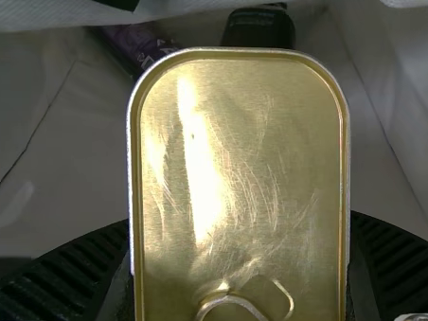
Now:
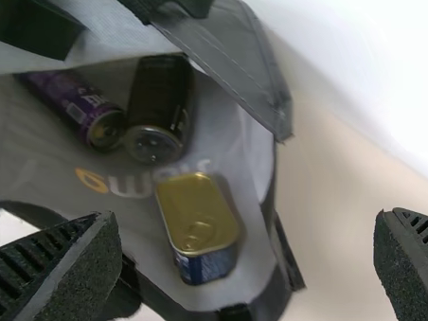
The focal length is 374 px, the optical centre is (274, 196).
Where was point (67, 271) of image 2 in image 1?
on the gripper
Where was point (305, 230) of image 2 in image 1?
hidden
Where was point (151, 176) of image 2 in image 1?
hidden
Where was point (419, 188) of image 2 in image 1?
out of view
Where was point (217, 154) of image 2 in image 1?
hidden
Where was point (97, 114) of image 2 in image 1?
hidden
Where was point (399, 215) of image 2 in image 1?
on the gripper
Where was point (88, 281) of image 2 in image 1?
on the gripper
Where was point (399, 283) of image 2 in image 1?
on the gripper
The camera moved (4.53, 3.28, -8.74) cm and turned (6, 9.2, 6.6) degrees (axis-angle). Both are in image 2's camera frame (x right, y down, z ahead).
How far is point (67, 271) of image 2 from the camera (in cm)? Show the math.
Match in image 1: it moves with the camera, so can't triangulate
Estimated depth ~ 8.3 cm
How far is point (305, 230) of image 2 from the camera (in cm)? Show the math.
Match in image 1: hidden, so can't triangulate
Estimated depth ~ 38.6 cm
